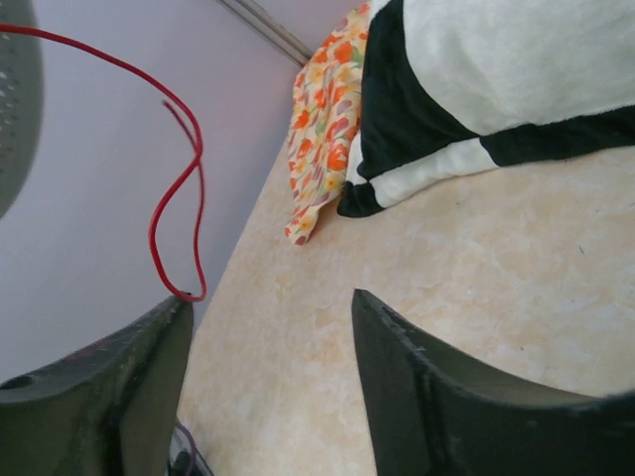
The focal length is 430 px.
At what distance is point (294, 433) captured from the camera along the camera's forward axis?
467mm

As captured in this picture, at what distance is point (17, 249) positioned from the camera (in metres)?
0.65

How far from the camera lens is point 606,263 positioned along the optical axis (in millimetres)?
314

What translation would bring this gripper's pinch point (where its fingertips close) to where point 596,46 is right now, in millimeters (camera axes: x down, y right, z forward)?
(-137, 183, 123)

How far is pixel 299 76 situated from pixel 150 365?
0.87 m

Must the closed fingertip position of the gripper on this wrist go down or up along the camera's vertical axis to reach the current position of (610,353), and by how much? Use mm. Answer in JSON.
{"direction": "down", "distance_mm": 53}

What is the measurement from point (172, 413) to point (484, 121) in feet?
1.13

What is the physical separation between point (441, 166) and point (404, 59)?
126 millimetres

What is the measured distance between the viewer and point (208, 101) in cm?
80.7

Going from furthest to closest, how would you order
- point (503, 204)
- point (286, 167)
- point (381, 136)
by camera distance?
point (286, 167) → point (381, 136) → point (503, 204)

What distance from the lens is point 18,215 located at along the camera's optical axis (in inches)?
25.39

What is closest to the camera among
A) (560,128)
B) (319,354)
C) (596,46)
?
(596,46)

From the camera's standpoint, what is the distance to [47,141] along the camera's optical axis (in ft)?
2.16

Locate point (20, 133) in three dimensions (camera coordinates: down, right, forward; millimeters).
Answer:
(-38, -108, 146)

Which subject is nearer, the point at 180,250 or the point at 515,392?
the point at 515,392

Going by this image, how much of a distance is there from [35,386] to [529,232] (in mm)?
374

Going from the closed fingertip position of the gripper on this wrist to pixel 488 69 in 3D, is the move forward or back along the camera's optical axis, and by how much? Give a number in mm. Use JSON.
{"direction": "forward", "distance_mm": 172}

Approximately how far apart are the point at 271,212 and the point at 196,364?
0.947ft

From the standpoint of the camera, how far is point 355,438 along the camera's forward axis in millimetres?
404

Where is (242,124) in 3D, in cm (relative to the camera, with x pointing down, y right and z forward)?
(-22.7, -15.1, 84.9)

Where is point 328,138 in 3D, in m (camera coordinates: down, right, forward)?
(-0.141, 0.015, 0.612)

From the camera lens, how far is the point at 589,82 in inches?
11.61

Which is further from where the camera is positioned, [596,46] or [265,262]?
[265,262]

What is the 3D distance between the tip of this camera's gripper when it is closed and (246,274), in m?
0.58

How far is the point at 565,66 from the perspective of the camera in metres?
0.29

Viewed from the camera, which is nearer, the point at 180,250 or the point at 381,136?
the point at 381,136

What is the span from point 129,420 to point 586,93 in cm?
34.0
